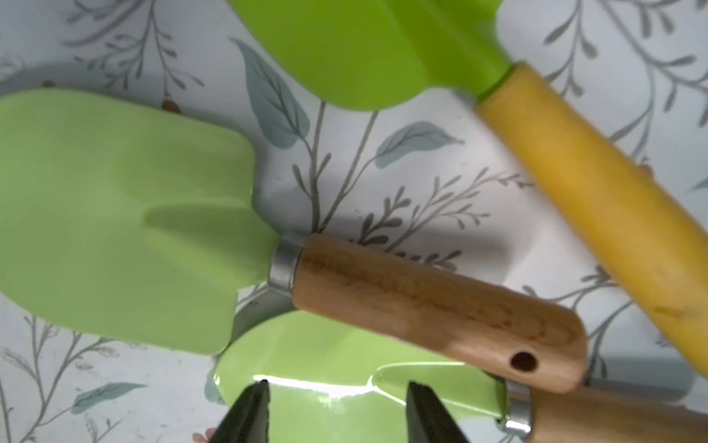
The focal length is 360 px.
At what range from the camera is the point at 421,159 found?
11.3 cm

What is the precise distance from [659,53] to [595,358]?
0.10 metres

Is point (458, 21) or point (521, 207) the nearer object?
point (458, 21)

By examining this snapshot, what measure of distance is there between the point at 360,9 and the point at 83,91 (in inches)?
3.19

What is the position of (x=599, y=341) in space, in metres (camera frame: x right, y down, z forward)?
(0.095, 0.043, 0.144)

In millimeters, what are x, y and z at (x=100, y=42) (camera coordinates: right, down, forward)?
(-71, -47, 95)

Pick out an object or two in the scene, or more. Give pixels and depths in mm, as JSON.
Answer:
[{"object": "yellow handle", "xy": [645, 225], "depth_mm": 95}, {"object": "wooden handle", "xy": [400, 290], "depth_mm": 99}]

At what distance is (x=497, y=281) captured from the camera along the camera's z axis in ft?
0.43

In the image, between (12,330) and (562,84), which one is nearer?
(562,84)

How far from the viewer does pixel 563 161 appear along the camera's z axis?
9.5 cm

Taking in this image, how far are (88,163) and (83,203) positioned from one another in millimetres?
13

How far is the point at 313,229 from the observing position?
0.12 meters

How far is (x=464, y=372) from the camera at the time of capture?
135 mm

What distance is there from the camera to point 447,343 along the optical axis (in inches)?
3.89

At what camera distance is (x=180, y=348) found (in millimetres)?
127

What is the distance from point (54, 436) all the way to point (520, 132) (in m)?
0.21

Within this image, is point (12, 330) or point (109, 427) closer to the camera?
point (12, 330)

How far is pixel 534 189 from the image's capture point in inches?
4.67
